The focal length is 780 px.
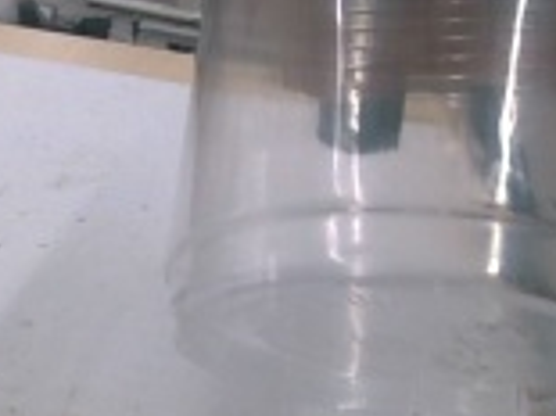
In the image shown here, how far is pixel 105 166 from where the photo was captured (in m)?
0.410

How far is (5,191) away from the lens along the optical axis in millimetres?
372

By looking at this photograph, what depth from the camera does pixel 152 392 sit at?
269mm

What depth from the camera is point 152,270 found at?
1.098 feet

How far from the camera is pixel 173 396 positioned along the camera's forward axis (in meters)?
0.270

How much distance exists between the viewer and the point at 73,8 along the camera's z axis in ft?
8.489

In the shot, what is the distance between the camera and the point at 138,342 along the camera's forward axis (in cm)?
29.0

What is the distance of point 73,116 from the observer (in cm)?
45.7

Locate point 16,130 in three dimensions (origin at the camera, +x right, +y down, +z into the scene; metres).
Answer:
(-0.145, -0.042, 0.429)

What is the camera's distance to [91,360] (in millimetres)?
278
